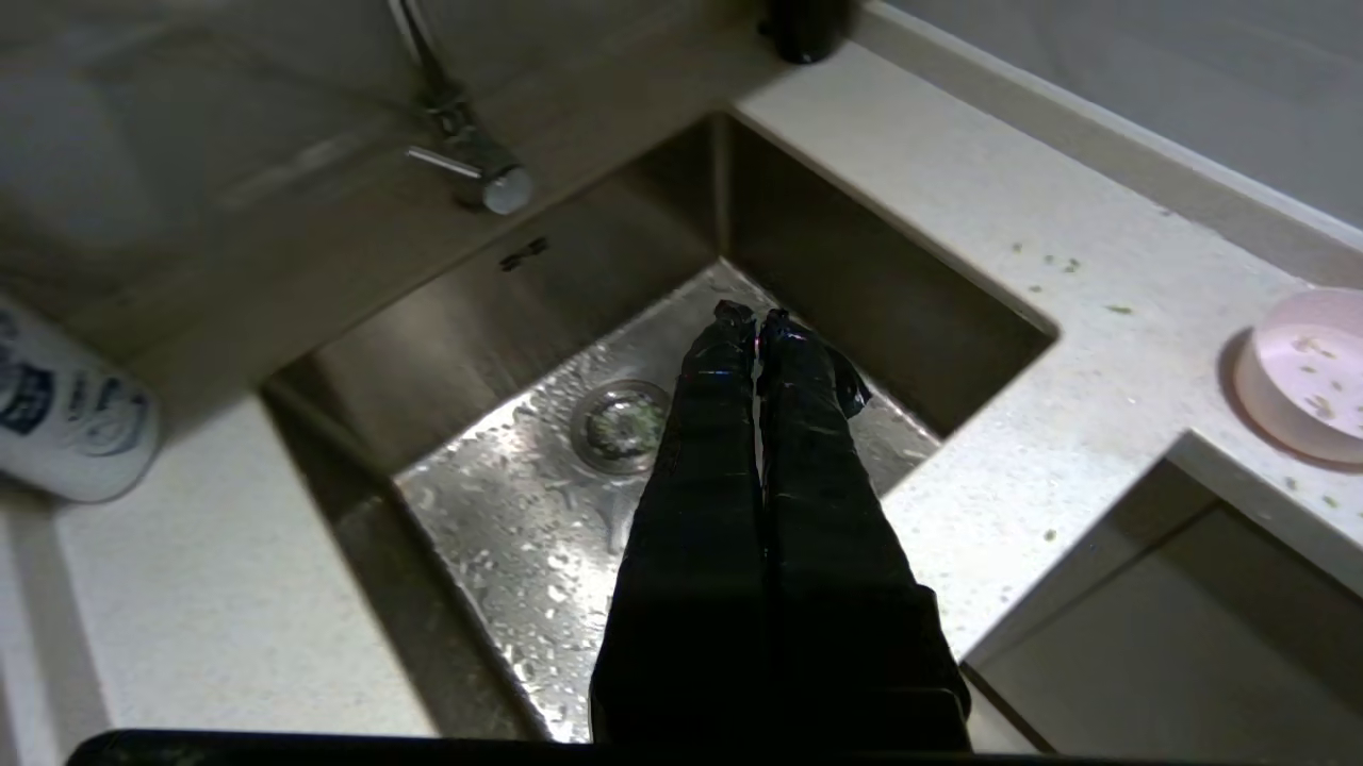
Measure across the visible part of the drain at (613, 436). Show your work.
True span ≈ 11.1 cm
Edges: (605, 471), (628, 380)
Span in pixels = √((628 - 605)² + (471 - 380)²) = 94 px
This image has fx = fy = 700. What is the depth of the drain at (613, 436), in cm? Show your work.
Distance from the camera = focal length · true span / span in pixels = 700 · 11.1 / 94 = 82.7 cm
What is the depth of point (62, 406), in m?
0.468
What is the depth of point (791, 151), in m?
0.672
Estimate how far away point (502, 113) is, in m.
0.671
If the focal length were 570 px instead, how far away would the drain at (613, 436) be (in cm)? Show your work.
Distance from the camera = focal length · true span / span in pixels = 570 · 11.1 / 94 = 67.3 cm
